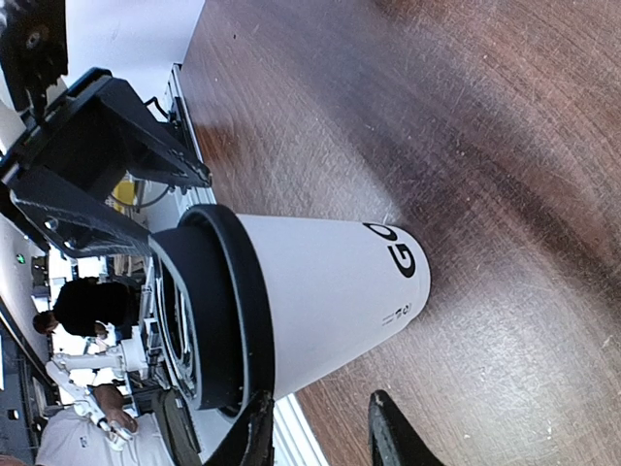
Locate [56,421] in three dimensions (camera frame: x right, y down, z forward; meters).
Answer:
(-0.826, 0.611, 0.700)

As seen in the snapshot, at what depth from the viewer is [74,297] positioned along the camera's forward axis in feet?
7.061

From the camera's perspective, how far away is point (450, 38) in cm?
14.7

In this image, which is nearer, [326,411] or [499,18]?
[499,18]

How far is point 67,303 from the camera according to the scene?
2.090 metres

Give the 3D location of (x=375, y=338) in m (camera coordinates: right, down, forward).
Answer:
(0.027, 0.048, 0.139)

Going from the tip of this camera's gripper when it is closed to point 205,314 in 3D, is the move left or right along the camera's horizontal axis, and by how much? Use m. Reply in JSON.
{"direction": "left", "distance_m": 0.033}

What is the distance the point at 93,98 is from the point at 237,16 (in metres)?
0.293

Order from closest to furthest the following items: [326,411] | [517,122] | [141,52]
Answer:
[517,122] < [326,411] < [141,52]

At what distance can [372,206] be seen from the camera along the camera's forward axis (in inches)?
7.91

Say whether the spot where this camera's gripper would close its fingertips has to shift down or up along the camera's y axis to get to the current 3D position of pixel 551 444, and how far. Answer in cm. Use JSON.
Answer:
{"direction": "down", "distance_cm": 5.1}

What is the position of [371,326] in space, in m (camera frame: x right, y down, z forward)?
(0.023, 0.039, 0.131)

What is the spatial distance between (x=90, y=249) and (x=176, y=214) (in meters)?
0.405

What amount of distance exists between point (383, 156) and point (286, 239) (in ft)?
0.342

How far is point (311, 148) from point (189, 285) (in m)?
0.177

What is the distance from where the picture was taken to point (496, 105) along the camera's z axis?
13.4cm

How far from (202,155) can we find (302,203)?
0.247 metres

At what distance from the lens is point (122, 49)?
0.498 m

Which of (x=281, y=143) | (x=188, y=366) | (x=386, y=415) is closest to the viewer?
(x=386, y=415)

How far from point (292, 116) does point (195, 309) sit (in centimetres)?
21.0

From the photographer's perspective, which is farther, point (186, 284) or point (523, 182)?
point (523, 182)

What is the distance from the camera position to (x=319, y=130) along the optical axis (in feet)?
0.776

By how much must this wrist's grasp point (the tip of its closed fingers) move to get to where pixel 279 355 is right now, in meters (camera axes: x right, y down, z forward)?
(-0.012, -0.016, 0.003)

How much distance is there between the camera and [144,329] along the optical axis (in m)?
0.895

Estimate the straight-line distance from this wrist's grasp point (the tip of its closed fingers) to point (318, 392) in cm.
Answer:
18.0

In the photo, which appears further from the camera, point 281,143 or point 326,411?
point 281,143

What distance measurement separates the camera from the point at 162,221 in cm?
63.3
